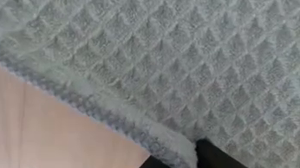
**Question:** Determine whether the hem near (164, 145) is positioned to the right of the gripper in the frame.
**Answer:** no

